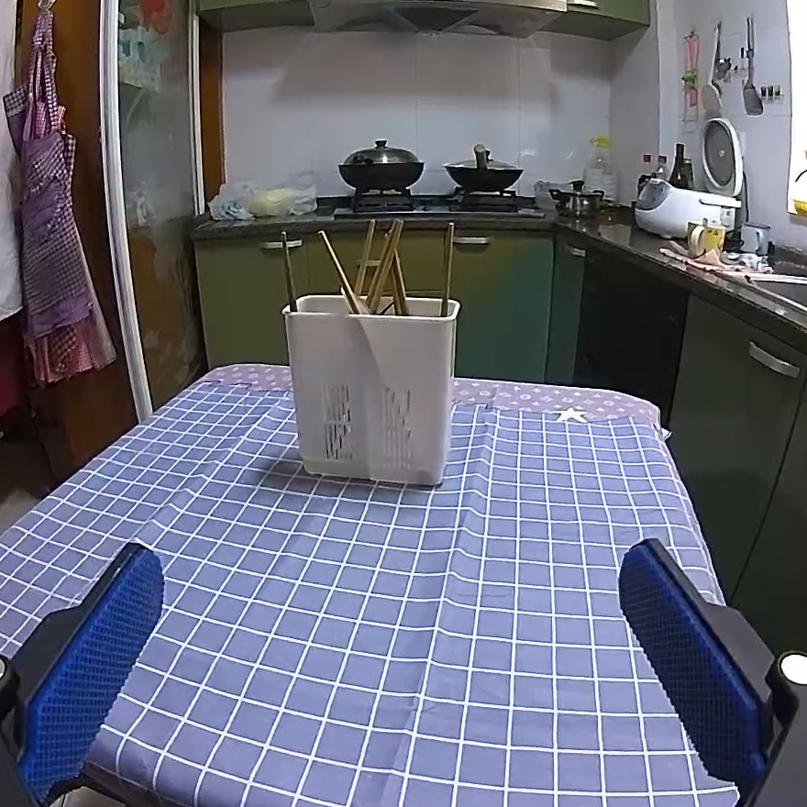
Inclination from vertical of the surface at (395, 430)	1 deg
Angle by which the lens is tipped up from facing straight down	65 deg
